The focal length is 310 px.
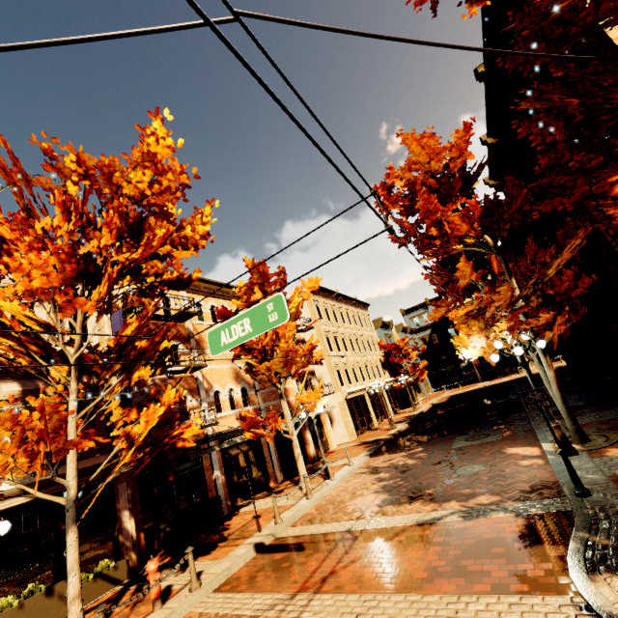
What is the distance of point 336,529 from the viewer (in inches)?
340

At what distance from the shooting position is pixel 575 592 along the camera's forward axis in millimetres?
4176

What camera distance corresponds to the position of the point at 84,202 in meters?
7.15

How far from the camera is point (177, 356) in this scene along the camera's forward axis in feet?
49.5

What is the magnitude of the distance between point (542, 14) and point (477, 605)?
850 centimetres

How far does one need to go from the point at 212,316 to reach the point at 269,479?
31.4ft

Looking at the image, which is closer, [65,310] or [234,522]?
[65,310]

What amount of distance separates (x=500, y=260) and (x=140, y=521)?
15065 millimetres

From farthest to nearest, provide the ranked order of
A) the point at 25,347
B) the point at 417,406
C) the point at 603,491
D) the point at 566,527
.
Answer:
1. the point at 417,406
2. the point at 25,347
3. the point at 603,491
4. the point at 566,527

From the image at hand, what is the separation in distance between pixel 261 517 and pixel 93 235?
10973 mm

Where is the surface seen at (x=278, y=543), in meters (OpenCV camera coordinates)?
(-0.88, 6.78, 8.95)

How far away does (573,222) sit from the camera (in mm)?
8773

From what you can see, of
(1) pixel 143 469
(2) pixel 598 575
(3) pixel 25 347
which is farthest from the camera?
(1) pixel 143 469

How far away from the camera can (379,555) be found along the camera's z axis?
21.7ft

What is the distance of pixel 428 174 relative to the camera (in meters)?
11.2

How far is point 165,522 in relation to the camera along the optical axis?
11.7m

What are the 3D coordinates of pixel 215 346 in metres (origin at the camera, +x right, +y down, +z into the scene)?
(-1.58, 0.63, 5.23)

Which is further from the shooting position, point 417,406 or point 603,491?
point 417,406

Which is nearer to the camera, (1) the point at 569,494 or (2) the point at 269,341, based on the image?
(1) the point at 569,494

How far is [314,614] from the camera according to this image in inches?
212

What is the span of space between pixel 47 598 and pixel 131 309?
351 inches

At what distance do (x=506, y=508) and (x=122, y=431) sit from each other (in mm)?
8828

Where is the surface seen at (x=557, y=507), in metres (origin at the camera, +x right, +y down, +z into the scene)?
(5.10, 4.07, 6.33)
